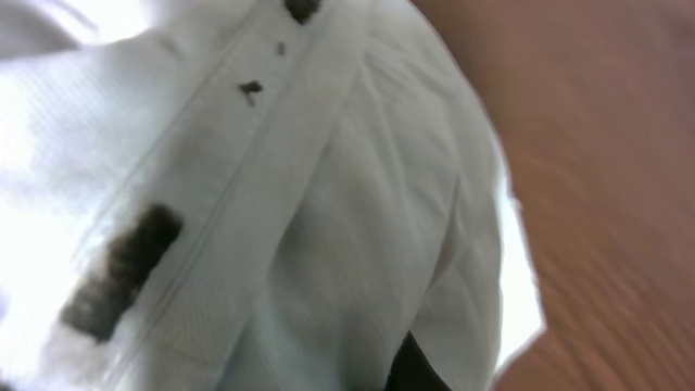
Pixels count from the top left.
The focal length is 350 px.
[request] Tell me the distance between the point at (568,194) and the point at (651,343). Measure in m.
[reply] 0.119
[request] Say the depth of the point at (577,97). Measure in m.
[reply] 0.226
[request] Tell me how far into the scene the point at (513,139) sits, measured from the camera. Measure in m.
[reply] 0.209
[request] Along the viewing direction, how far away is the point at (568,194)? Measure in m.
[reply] 0.219
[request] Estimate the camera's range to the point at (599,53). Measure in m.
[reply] 0.235
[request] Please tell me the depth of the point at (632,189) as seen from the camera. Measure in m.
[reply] 0.236
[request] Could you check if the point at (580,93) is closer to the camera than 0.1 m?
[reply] No.
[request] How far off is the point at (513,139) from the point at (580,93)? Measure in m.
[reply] 0.065
